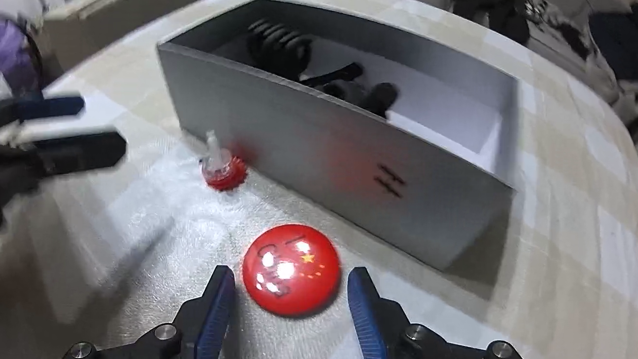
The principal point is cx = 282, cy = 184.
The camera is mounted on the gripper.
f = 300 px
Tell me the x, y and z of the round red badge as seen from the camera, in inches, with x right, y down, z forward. (0.0, 1.1, 4.8)
